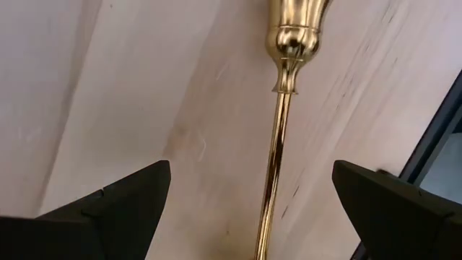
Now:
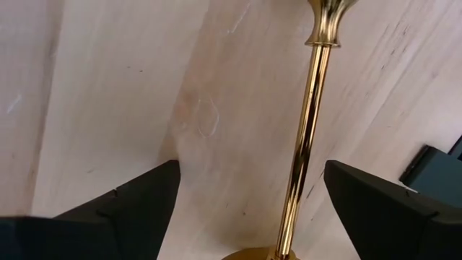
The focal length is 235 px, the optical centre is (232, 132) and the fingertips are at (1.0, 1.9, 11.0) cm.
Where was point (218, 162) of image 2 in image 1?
[203, 185]
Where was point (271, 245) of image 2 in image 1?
[250, 258]
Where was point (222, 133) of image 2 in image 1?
[207, 160]
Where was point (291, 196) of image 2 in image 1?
[265, 209]
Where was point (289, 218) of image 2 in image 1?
[264, 227]
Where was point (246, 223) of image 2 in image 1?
[229, 241]
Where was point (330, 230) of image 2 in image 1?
[306, 246]
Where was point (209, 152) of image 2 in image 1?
[197, 176]
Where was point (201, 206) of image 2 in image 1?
[188, 224]
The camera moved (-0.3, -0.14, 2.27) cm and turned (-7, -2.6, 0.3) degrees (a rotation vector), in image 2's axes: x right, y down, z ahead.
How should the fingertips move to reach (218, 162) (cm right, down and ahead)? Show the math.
In image 1: (203, 185)
Lens distortion: small
Without the rotation = (203, 185) rotated by (7, 2.6, -0.3) degrees = (214, 155)
Shift in y = 155 - 162 = -7 px, too small to triangulate
Depth ≈ 11.2 cm
Right of the camera = (x - centre x) · depth / focal length = (218 - 232) · 11.2 / 235 = -0.7 cm
Down from the camera = (y - centre y) · depth / focal length = (162 - 132) · 11.2 / 235 = 1.4 cm
Offset = (right, down, depth) - fingertips = (-0.7, 1.4, 11.2) - (1.0, 1.9, 11.0) = (-1.7, -0.5, 0.2) cm
Would closing now pinch that exact spot? yes
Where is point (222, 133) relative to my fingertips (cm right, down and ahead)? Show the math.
In image 1: (207, 160)
Lens distortion: small
Without the rotation = (207, 160) rotated by (7, 2.6, -0.3) degrees = (218, 131)
Shift in x = 218 - 222 = -4 px, too small to triangulate
Depth ≈ 10.7 cm
Right of the camera = (x - centre x) · depth / focal length = (222 - 232) · 10.7 / 235 = -0.5 cm
Down from the camera = (y - centre y) · depth / focal length = (133 - 132) · 10.7 / 235 = 0.0 cm
Offset = (right, down, depth) - fingertips = (-0.5, 0.0, 10.7) - (1.0, 1.9, 11.0) = (-1.5, -1.9, -0.3) cm
Would closing now pinch that exact spot? no
